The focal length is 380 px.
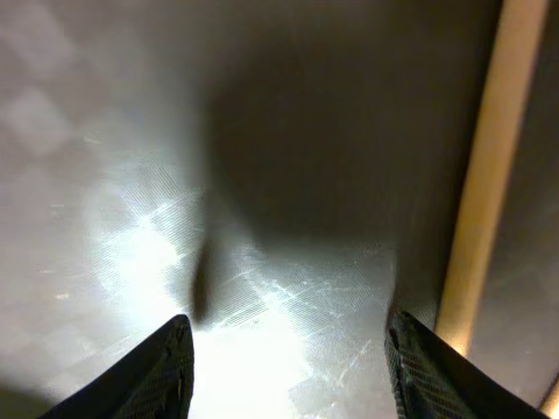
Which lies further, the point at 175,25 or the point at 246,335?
the point at 246,335

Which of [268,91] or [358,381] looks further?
[358,381]

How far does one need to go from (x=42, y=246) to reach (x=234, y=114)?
58 mm

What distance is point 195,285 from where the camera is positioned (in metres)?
0.096

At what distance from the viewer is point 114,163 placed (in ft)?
0.279

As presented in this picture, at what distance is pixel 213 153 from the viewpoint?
0.084 m

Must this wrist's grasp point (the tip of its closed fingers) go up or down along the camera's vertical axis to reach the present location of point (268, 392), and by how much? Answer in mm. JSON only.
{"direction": "down", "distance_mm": 18}

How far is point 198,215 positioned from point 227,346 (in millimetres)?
38

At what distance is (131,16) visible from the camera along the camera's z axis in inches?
2.95

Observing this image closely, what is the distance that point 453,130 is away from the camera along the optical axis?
0.081m

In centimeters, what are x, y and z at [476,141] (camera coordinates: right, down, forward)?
(4.2, -1.5, 8.0)

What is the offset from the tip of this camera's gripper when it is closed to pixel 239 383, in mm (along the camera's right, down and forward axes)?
(-12, 14, 11)

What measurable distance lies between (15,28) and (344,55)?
6.7 cm

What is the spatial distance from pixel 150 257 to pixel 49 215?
0.026 m

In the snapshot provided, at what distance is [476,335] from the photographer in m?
0.099

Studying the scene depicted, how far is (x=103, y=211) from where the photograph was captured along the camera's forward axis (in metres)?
0.089

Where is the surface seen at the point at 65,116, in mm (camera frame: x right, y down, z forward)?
(-46, -20, 82)

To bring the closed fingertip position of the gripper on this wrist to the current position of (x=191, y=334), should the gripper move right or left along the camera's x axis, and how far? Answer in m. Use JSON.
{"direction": "left", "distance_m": 0.025}

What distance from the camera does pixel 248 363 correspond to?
0.340ft

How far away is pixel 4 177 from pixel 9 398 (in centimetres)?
6.8

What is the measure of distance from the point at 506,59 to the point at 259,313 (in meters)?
0.079

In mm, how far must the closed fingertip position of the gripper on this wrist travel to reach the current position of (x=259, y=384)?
20

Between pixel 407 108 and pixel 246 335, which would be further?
pixel 246 335

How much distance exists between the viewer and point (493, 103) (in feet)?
0.250

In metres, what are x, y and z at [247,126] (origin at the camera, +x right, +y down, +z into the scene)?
(-0.007, -0.018, 0.082)
